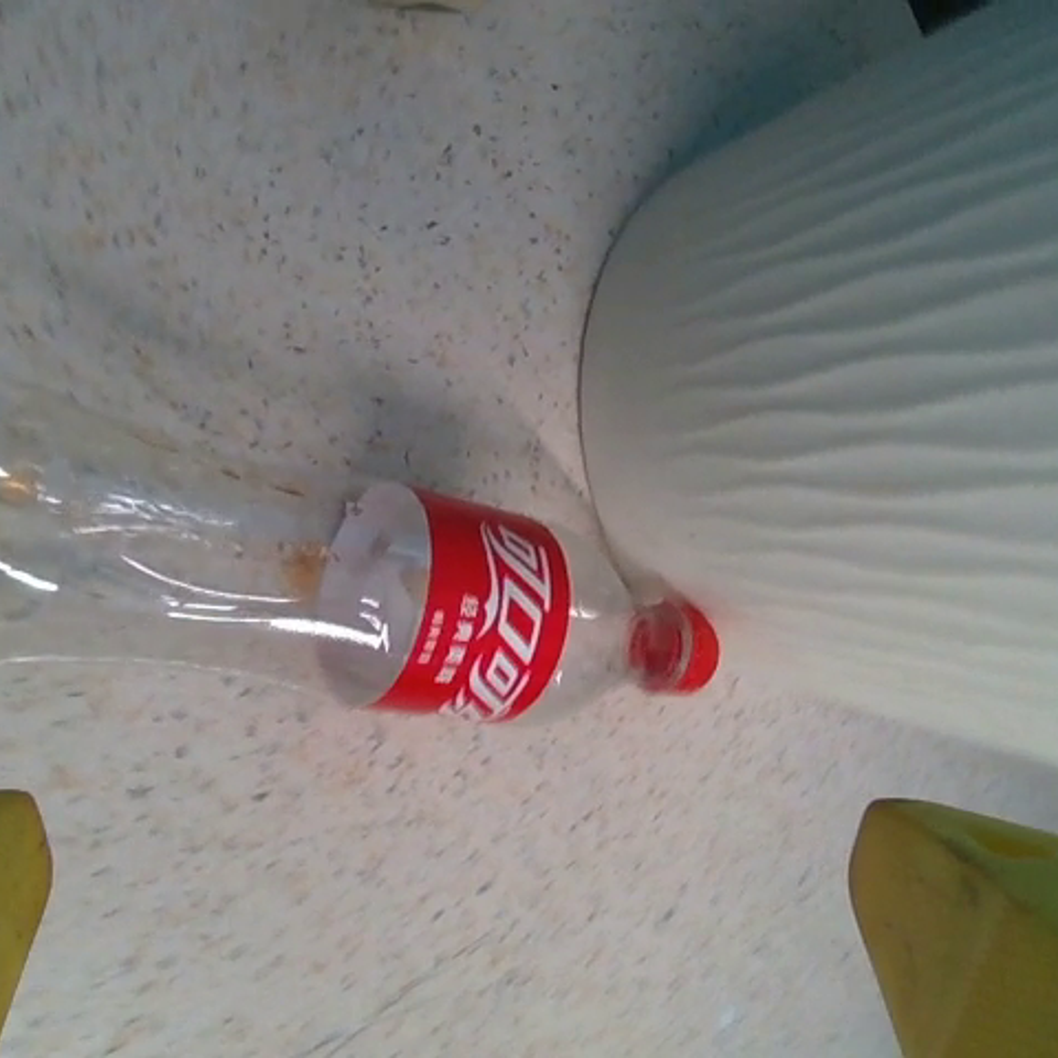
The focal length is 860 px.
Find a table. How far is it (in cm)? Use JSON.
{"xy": [173, 221], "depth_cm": 23.6}
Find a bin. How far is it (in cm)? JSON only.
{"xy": [876, 441], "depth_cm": 21.5}
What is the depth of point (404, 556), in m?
0.215
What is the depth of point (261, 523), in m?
0.251
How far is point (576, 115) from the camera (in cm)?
30.7
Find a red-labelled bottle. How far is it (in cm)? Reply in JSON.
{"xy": [393, 583], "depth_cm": 21.3}
